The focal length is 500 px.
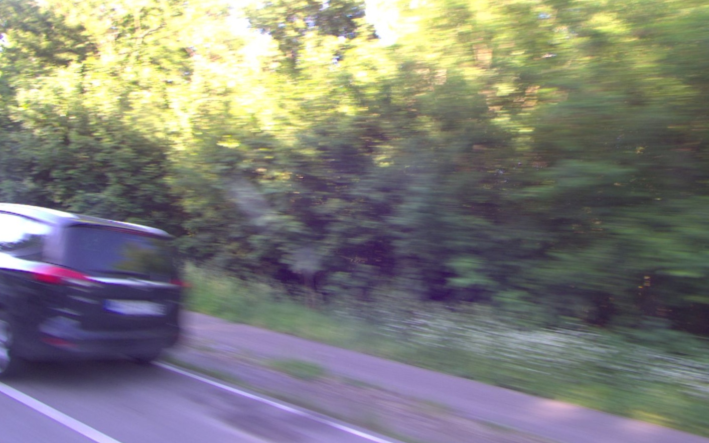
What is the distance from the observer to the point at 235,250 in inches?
613

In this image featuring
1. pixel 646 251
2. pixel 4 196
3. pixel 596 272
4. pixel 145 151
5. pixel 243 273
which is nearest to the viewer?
pixel 646 251

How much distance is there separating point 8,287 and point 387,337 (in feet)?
22.7

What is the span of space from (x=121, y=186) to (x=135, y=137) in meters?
2.78

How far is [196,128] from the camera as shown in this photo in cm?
1432

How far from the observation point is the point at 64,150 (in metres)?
17.1

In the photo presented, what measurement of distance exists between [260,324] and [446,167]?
17.0 feet

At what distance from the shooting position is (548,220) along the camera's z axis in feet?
35.8

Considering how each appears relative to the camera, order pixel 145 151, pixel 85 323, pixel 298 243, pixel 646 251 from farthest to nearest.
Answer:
pixel 145 151 → pixel 298 243 → pixel 646 251 → pixel 85 323

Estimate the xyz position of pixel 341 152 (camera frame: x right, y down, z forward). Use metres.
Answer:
(-0.28, -1.52, 11.60)

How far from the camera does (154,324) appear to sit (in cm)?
519

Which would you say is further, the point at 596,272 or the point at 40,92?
the point at 40,92

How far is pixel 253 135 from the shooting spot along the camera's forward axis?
1315cm

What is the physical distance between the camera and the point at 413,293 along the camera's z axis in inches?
431

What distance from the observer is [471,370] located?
822 cm

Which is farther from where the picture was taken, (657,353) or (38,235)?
(657,353)

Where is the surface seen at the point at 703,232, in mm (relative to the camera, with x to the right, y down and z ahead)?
(5072, 151, 7099)

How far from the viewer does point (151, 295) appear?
5134mm

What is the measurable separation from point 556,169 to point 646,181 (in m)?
1.57

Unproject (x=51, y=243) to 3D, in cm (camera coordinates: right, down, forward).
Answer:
(-284, 21, 471)

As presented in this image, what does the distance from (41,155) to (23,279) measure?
1442 centimetres

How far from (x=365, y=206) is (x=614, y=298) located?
5754 millimetres

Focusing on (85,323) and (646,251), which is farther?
(646,251)
